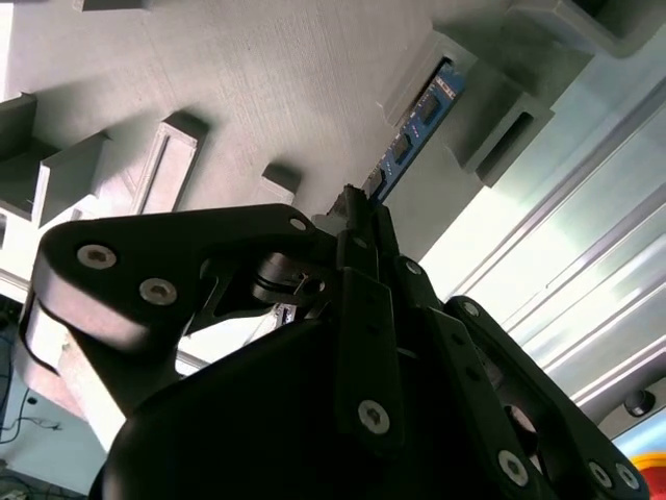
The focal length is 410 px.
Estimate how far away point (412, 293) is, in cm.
11.6
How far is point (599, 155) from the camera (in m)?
0.183
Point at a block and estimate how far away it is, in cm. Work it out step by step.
Position in the image: (181, 132)
Edges: (147, 159), (189, 174)
Apparent size = √((189 − 147)² + (174 − 159)²) = 45 px
True size ≈ 1.9 cm
Distance from the camera = focal length × true size ÷ apparent size = 410 × 1.9 ÷ 45 = 17.3 cm
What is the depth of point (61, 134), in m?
0.191
